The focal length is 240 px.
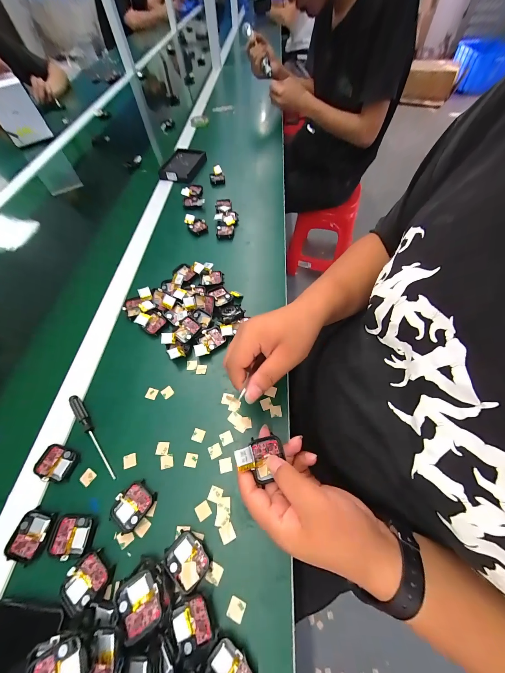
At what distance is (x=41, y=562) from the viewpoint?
0.840 feet

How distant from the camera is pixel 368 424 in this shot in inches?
10.65

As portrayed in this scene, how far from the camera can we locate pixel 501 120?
0.636 feet

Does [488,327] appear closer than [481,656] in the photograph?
Yes

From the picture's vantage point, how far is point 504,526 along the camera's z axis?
0.538 ft

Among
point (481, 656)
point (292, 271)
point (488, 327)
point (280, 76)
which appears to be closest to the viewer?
point (488, 327)

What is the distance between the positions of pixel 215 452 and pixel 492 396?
28.0 cm

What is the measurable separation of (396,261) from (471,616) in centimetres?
32.9

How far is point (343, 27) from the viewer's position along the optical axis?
71.1 centimetres

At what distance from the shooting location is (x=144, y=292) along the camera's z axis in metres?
0.42

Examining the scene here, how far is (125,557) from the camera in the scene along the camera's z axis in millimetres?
263

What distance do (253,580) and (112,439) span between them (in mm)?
232

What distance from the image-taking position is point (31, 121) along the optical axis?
0.82 metres

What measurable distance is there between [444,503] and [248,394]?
0.19 meters

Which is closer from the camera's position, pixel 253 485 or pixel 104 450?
pixel 253 485

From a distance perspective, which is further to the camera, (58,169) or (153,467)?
(58,169)

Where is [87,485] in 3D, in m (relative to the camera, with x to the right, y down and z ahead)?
(-0.202, 0.182, 0.298)

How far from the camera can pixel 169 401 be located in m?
0.35

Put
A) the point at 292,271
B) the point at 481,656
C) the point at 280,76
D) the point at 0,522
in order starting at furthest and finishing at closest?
the point at 292,271, the point at 280,76, the point at 0,522, the point at 481,656

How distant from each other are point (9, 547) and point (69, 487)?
0.226 feet

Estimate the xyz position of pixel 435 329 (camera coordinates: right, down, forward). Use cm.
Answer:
(15.7, -0.6, 20.9)

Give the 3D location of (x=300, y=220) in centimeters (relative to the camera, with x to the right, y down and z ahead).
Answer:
(23.5, -56.6, 118.6)
